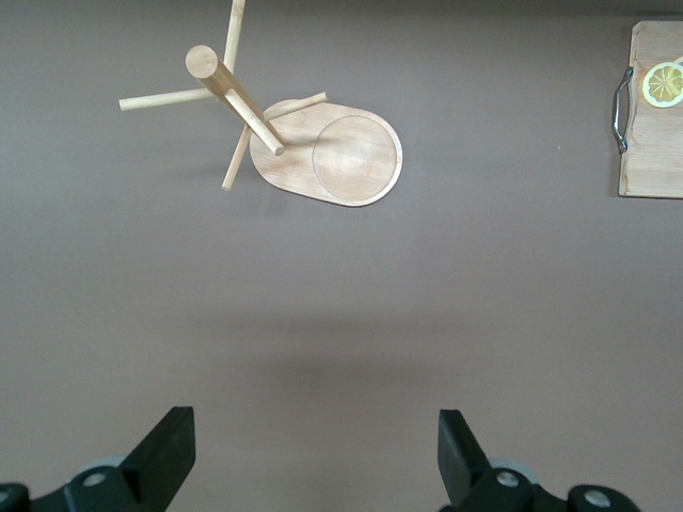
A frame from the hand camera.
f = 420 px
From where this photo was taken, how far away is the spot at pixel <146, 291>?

61.6 cm

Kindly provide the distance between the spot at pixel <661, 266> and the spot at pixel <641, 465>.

30.5 cm

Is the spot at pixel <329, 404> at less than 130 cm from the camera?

yes

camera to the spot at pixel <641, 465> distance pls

62.5 cm

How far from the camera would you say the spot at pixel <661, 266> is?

60.0 cm

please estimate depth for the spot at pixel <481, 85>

58.5 cm

